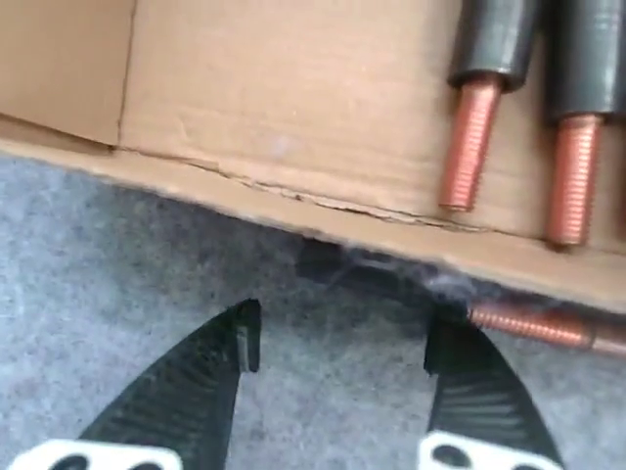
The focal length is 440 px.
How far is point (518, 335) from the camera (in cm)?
11.7
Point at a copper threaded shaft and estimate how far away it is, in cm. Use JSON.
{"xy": [481, 93], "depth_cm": 11.6}
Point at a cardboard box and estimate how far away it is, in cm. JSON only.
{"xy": [296, 117], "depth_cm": 13.3}
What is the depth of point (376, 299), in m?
0.13
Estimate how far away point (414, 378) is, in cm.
12.8
